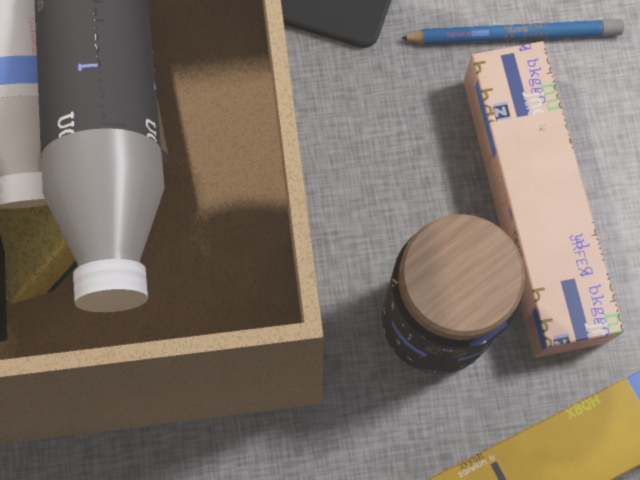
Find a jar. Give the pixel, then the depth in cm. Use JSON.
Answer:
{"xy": [452, 293], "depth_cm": 50.1}

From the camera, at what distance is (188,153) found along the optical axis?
2.106 ft

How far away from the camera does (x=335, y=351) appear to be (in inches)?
24.08

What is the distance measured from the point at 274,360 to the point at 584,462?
21.7 centimetres

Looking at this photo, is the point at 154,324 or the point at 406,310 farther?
the point at 154,324

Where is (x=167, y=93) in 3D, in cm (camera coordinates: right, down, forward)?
(-9.6, -9.2, 65.3)

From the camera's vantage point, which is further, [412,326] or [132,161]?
[412,326]

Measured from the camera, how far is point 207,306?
2.021 ft

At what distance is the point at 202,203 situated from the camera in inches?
24.93

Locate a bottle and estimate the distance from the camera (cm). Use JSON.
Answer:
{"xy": [100, 141], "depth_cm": 43.2}

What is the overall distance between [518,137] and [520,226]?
0.178 feet

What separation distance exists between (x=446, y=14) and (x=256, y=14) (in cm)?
12.3

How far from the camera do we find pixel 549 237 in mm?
590

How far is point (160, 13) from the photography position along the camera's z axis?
0.668 metres

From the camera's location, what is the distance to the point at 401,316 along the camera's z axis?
0.521m

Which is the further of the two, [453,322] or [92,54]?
[453,322]

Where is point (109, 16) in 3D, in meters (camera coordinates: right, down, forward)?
(-0.093, -0.098, 0.456)

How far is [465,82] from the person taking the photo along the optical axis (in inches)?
25.67

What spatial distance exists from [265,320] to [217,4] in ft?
0.690
